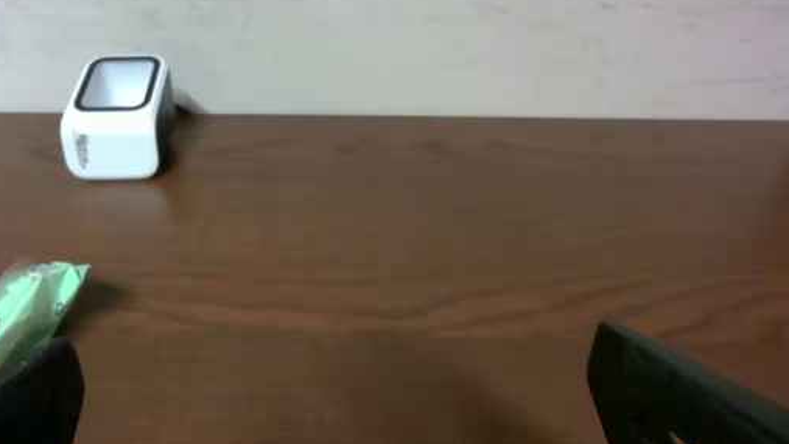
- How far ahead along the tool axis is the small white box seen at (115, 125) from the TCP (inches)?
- Still 14.3 inches.
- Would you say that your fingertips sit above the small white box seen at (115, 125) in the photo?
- No.
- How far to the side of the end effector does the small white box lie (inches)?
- Something like 7.5 inches to the left.
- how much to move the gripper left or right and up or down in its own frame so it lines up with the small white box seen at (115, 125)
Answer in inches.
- It's 7.5 inches to the left and 2.4 inches down in the gripper's frame.
